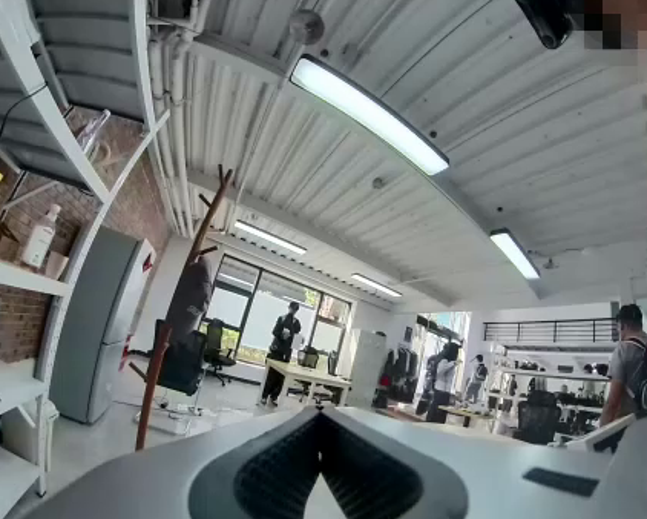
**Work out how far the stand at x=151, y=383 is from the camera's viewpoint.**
About 0.61m

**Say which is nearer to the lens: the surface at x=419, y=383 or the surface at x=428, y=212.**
The surface at x=428, y=212

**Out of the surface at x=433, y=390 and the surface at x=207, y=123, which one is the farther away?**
The surface at x=433, y=390

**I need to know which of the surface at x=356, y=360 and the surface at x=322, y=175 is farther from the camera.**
The surface at x=356, y=360

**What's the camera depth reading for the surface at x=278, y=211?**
About 3.40m

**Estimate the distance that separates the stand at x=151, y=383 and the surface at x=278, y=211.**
About 3.01m

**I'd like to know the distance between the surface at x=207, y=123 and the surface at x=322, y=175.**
About 1.37m

